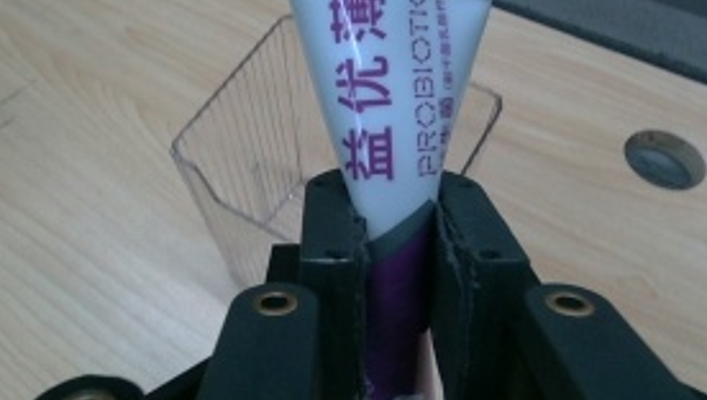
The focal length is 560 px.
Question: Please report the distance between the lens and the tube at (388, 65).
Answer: That's 7.7 cm.

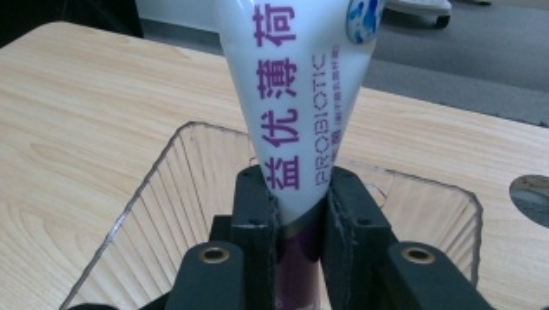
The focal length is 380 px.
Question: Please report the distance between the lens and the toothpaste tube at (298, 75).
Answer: That's 7.7 cm.

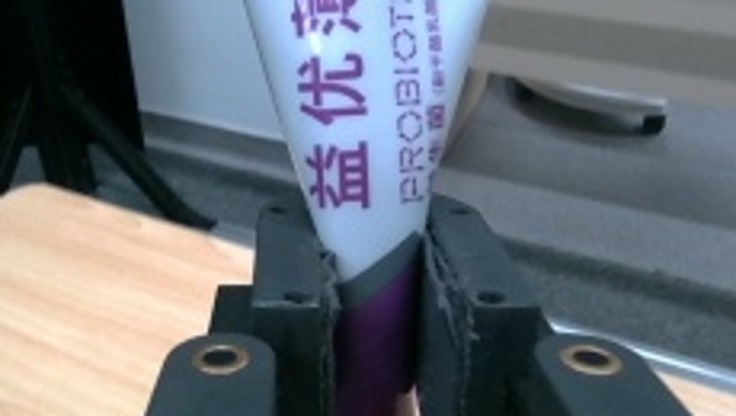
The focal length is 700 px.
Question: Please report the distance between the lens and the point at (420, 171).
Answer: That's 8.6 cm.

